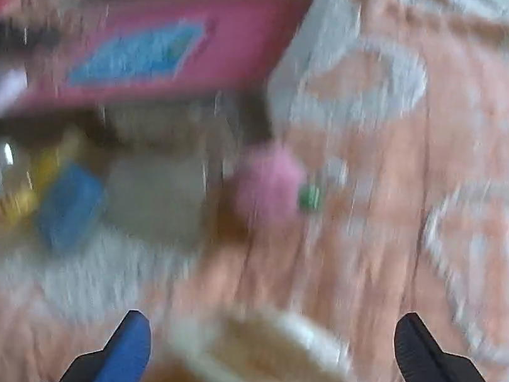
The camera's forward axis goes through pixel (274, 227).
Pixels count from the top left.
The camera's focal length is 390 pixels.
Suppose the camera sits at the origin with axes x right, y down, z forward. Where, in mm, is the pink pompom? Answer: (-1, -15, 161)
